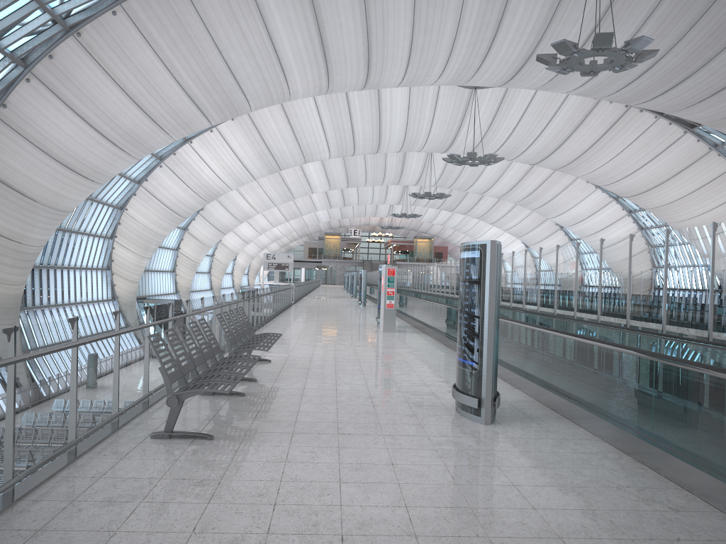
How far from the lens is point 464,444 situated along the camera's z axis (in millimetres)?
5590

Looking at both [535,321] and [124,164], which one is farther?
[124,164]

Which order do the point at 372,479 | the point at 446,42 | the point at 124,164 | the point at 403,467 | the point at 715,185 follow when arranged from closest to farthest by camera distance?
the point at 372,479
the point at 403,467
the point at 446,42
the point at 124,164
the point at 715,185

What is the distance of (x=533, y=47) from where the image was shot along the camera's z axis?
93.7 ft

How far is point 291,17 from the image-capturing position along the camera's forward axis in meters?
25.3

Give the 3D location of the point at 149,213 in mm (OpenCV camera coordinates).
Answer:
(-15361, -4203, 45181)

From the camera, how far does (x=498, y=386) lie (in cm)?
880

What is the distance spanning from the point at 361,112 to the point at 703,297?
3800 cm

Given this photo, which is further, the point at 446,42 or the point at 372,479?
the point at 446,42

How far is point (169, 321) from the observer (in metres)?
7.43

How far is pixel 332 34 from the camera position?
87.3 ft

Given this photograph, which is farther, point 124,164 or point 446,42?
point 124,164

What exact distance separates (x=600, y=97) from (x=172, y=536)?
118 ft

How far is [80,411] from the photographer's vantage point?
5.11m

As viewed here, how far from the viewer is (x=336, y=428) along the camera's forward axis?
6.00m

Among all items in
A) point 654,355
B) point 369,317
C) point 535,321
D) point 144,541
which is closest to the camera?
point 144,541

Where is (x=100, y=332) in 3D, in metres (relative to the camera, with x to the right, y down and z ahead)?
(-2.29, 0.53, 5.49)

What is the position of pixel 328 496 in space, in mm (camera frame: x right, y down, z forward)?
(-227, 1480, 4148)

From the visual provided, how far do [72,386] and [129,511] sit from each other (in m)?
1.51

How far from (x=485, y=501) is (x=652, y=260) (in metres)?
5.42

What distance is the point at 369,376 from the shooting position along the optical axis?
929cm

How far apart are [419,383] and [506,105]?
37676 mm

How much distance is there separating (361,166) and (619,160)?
82.6 feet
